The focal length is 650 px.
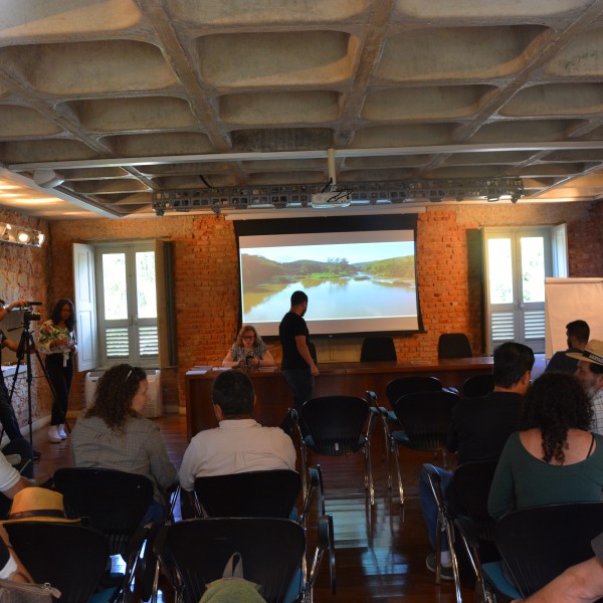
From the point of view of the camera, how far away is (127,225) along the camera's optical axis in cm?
998

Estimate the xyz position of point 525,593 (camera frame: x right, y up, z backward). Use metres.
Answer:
(0.80, -1.05, -2.33)

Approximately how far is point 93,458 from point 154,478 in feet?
1.07

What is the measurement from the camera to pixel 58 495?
2518 mm

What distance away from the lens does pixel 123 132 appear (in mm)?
5055

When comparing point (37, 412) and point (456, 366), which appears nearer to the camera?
point (456, 366)

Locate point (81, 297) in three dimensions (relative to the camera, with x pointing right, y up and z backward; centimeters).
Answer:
(-328, 5, -970)

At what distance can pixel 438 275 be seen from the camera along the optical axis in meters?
9.98

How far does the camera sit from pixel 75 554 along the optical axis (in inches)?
85.4

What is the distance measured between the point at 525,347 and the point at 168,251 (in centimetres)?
704

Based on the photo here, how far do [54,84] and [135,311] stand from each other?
6.29 m

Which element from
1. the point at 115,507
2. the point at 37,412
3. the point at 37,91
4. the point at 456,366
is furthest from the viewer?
the point at 37,412

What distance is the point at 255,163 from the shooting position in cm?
708

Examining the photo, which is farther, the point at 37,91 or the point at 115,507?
the point at 37,91

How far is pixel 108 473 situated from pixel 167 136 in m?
3.85

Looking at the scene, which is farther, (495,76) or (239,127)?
(239,127)

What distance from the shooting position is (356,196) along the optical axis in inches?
295

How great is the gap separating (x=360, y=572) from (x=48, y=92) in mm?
3460

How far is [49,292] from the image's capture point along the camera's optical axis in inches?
383

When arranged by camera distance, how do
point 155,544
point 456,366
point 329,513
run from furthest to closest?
point 456,366
point 329,513
point 155,544

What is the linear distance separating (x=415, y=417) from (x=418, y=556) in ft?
4.00

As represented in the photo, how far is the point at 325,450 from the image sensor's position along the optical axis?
16.9 ft

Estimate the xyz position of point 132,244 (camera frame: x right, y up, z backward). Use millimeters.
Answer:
(-2629, 882, -10078)
